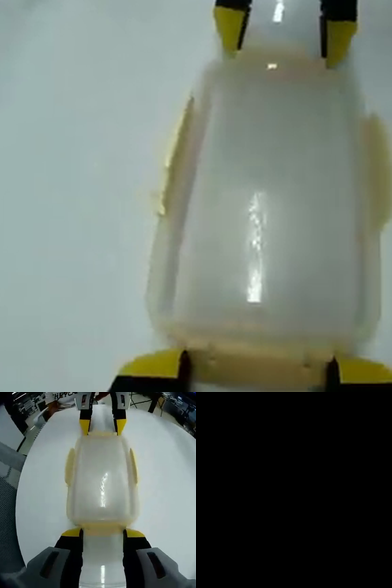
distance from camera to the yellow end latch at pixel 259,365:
4.1 in
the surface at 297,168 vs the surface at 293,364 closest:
the surface at 293,364
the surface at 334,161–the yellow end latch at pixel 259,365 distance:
4.5 in
